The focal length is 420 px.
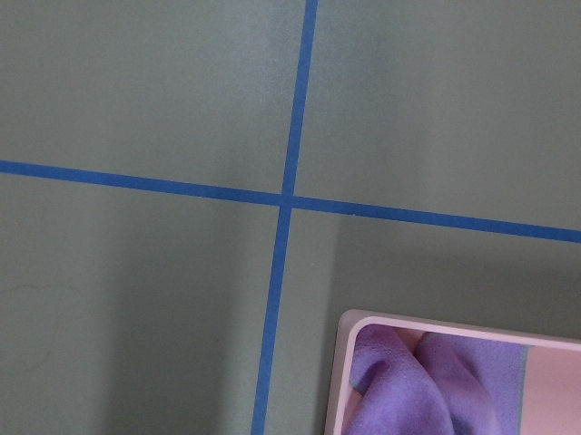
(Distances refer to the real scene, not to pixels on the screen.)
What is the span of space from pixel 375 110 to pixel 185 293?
217mm

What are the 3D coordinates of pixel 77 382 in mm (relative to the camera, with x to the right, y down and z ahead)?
(-169, 132, 330)

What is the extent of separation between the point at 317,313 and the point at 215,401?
106mm

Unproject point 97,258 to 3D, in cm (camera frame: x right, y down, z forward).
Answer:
(-15.6, 3.4, 33.7)

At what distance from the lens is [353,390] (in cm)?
32.7

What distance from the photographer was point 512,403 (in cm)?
32.8

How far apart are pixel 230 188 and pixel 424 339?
0.20 m

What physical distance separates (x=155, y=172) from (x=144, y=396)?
17.9cm

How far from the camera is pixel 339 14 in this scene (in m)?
0.36

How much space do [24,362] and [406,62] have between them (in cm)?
39.5

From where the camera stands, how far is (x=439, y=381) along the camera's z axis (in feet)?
0.97

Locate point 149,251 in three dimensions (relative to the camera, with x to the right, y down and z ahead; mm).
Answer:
(-115, 29, 339)

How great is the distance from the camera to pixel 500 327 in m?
0.34

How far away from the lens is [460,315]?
1.119 feet

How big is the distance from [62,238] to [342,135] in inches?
9.58

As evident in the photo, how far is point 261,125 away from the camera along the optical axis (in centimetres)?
34.8

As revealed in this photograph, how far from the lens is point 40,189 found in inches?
13.40

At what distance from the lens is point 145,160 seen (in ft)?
1.13
